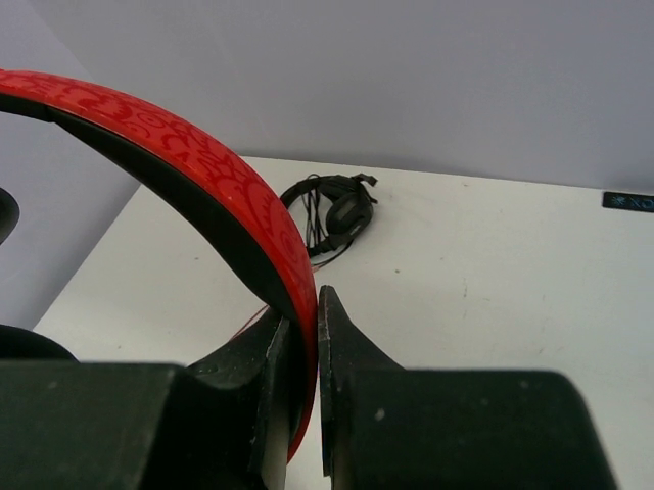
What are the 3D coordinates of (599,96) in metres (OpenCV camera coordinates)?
(0.358, -0.203, 0.520)

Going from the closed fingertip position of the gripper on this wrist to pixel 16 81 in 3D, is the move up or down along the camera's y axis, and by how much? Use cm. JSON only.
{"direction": "up", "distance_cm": 5.6}

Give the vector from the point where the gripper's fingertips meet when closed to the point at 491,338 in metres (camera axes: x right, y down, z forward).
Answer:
(0.235, 0.105, 0.406)

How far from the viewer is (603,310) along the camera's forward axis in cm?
53.2

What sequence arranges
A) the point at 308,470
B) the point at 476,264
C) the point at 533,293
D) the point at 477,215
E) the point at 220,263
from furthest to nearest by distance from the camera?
the point at 220,263 → the point at 477,215 → the point at 476,264 → the point at 533,293 → the point at 308,470

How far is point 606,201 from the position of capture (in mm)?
617

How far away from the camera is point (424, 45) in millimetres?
557

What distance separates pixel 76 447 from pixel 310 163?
858 mm

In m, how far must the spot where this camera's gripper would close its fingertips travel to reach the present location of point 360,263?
0.54

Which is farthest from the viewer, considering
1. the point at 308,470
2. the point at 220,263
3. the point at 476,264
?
the point at 220,263

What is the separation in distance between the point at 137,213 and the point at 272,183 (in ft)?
1.15

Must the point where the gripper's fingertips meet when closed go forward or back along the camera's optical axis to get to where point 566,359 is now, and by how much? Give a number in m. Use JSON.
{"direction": "forward", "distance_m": 0.363}

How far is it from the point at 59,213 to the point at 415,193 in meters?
0.77

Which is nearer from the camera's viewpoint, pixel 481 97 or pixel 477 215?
pixel 481 97

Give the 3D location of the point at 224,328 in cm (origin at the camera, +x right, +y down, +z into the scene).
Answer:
(-17.9, 13.5, 69.7)

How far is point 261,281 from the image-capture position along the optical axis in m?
0.10

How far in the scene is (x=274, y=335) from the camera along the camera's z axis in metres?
0.10

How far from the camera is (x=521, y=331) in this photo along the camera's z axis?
54.9 cm

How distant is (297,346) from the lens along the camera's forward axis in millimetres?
112

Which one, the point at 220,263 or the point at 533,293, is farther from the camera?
the point at 220,263

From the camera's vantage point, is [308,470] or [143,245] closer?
[308,470]

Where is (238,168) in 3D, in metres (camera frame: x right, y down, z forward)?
(-0.023, -0.021, 0.103)

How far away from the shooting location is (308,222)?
2.494ft

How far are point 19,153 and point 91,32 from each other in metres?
0.28

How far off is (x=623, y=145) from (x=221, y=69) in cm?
67.6

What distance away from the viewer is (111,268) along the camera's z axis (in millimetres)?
868

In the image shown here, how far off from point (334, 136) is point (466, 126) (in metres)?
0.26
